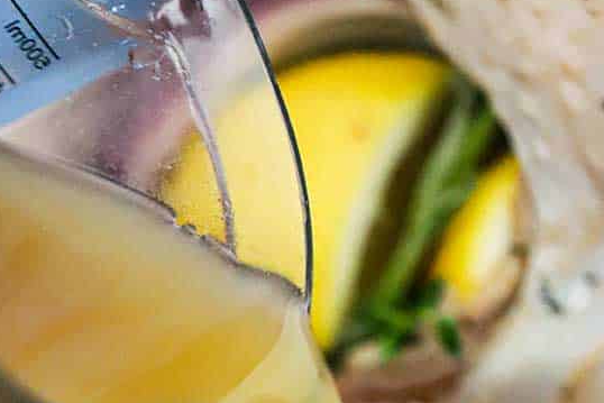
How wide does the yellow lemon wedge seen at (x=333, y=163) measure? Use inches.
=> 1.7 inches or so.
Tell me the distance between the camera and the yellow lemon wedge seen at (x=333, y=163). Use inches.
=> About 24.4 inches from the camera.
